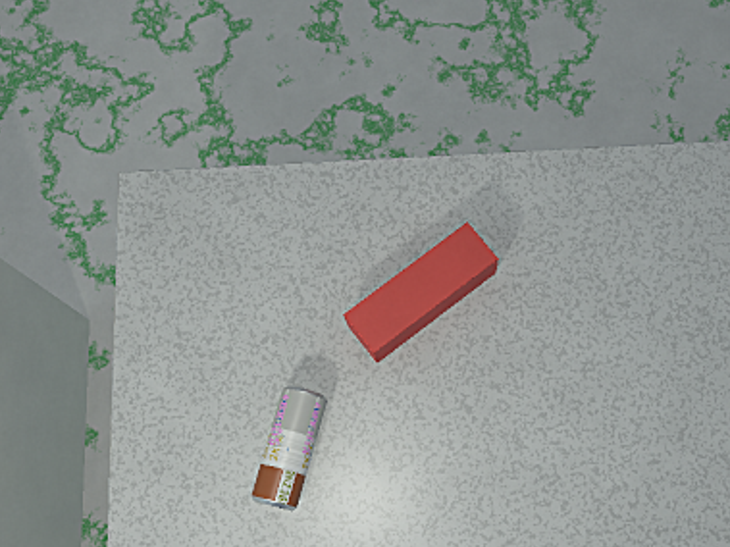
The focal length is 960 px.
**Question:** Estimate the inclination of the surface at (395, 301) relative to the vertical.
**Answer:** Around 90°.

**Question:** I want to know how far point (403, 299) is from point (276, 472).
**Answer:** Around 24.1 cm.

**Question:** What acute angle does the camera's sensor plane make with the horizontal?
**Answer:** Around 18°.

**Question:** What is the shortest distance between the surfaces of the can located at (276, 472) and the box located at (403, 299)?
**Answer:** Around 7.3 cm.

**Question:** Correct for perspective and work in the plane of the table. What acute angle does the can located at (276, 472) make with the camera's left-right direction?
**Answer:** Around 75°.

